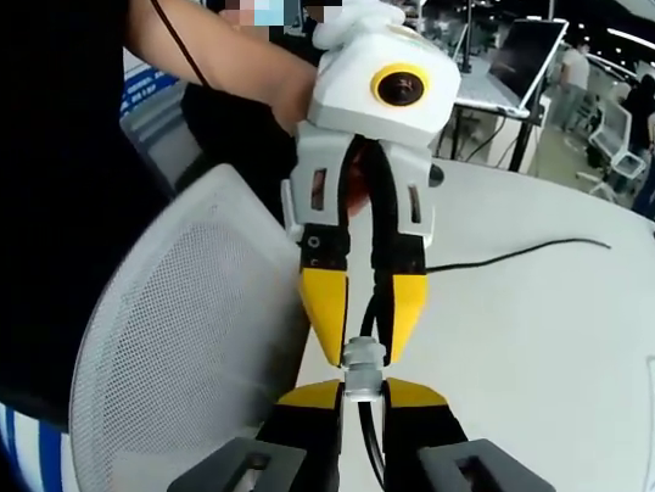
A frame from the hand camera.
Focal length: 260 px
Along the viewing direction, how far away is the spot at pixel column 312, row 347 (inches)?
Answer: 10.6in
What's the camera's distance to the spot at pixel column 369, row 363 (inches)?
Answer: 4.3in
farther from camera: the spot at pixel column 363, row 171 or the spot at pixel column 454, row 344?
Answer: the spot at pixel column 454, row 344
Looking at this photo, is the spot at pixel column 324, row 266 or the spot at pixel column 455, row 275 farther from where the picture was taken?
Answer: the spot at pixel column 455, row 275
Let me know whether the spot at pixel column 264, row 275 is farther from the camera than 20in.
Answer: no
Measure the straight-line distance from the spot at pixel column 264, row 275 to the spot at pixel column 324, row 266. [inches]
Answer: 8.9in
